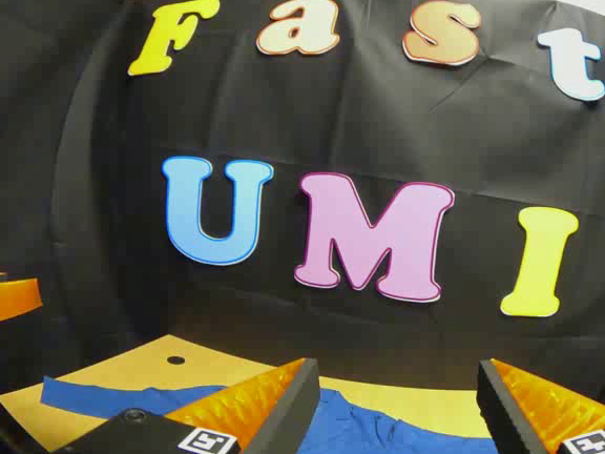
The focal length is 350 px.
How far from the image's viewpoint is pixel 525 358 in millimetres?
691

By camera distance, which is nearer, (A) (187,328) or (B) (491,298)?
(B) (491,298)

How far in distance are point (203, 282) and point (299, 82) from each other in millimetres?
661

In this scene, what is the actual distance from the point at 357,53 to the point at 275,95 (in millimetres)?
247

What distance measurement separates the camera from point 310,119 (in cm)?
81.0

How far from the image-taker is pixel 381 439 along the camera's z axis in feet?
1.82

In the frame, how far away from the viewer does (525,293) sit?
0.67 meters

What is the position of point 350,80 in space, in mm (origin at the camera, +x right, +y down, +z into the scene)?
(102, -418, 773)

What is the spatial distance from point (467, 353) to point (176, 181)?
0.94 metres

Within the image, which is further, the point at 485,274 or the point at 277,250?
the point at 277,250

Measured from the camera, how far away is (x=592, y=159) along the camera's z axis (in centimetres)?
61.9

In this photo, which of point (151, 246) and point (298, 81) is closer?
point (298, 81)

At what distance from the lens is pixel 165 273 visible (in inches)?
37.63

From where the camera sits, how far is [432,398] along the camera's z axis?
0.74m

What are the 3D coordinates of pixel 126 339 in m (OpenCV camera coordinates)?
(-0.657, 0.442, 1.027)

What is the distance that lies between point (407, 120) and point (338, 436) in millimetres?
820

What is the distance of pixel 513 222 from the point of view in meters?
0.68

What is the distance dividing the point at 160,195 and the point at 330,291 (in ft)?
1.85

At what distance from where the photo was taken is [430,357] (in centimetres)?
77.4

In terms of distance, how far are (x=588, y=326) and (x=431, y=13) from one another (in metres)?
1.11

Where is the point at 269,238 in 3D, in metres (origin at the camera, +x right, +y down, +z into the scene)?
(-0.085, 0.031, 0.852)
